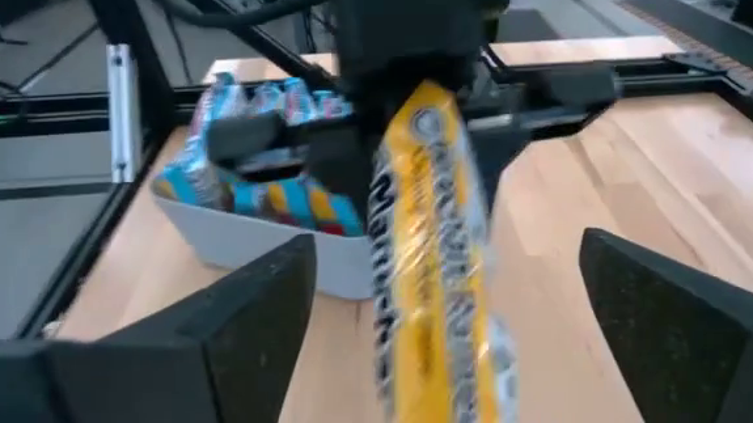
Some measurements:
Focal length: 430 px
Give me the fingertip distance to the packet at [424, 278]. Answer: around 1.6 cm
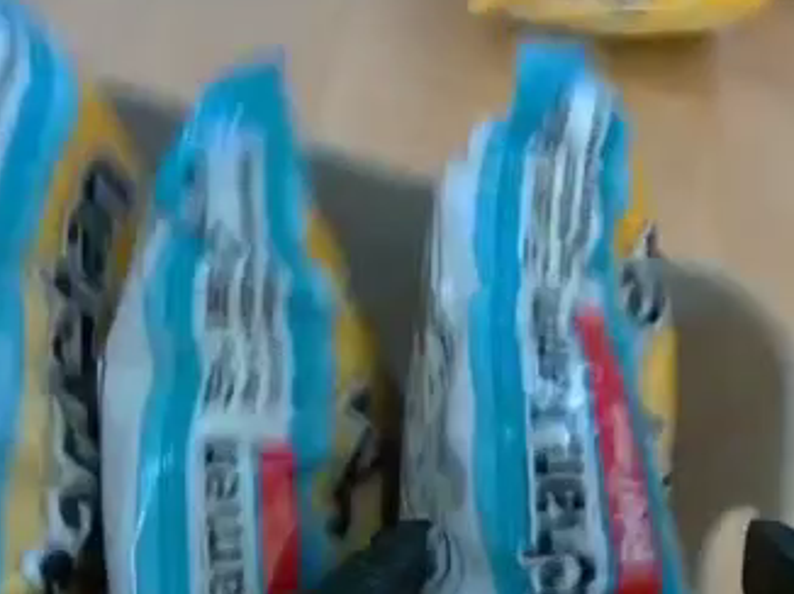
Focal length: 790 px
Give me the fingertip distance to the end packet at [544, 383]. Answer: around 2.7 cm
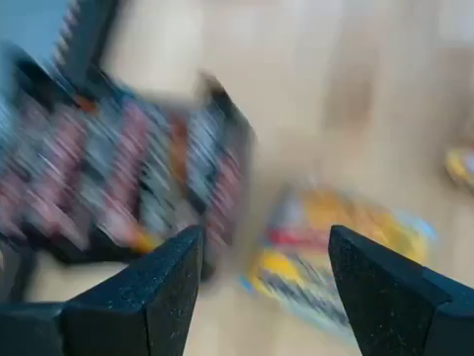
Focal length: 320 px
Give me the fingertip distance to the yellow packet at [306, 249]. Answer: around 17.2 cm
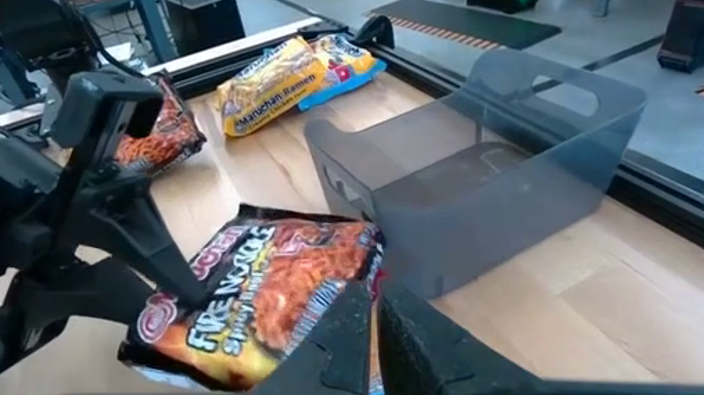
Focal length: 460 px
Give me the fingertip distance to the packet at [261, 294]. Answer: around 12.2 cm
